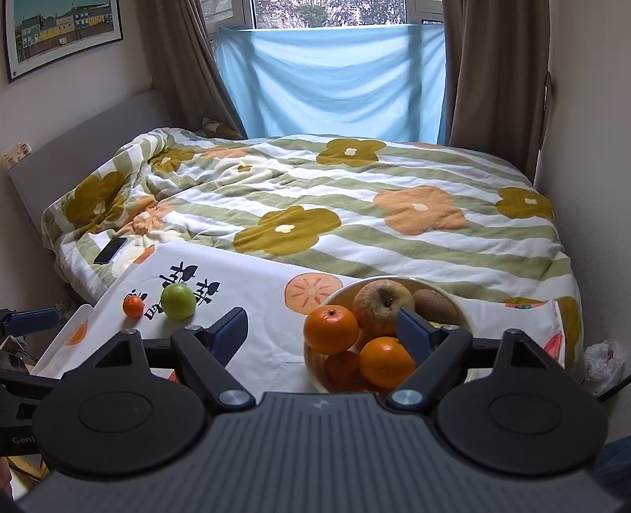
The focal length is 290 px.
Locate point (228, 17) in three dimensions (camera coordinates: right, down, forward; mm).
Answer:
(-529, -1321, 1294)

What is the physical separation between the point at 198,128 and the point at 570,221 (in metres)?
2.089

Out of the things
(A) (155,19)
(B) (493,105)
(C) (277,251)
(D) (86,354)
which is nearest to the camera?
(D) (86,354)

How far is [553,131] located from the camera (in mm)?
915

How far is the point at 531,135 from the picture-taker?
1.041 m

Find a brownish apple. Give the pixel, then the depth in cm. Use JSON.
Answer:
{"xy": [381, 302], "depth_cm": 31.2}

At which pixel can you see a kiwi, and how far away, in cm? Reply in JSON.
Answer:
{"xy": [434, 304], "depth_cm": 31.8}

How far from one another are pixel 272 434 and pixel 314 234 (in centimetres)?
75.2

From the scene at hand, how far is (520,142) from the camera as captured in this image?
1.128 m

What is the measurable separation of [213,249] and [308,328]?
29.4cm

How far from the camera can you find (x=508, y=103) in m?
1.058

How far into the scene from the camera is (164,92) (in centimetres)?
151.7

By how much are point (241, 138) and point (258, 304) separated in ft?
4.966

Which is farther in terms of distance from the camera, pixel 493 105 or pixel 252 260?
pixel 493 105

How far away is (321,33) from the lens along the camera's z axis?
1.266 metres

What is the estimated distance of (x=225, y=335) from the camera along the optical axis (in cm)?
10.9

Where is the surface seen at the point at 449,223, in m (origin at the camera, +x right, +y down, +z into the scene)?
(0.381, -0.054, 0.797)

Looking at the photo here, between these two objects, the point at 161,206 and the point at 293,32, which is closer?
the point at 161,206

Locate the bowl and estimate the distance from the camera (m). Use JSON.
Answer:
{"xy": [460, 312], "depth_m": 0.321}

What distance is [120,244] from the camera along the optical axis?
877 millimetres
